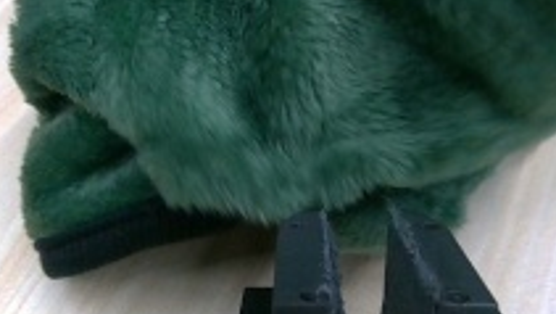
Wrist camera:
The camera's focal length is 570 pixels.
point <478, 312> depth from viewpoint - 0.072 metres
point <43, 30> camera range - 0.111 metres
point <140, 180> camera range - 0.117 metres
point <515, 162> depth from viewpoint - 0.158 metres
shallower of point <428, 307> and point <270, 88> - Point <428, 307>
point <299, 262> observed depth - 0.084 metres
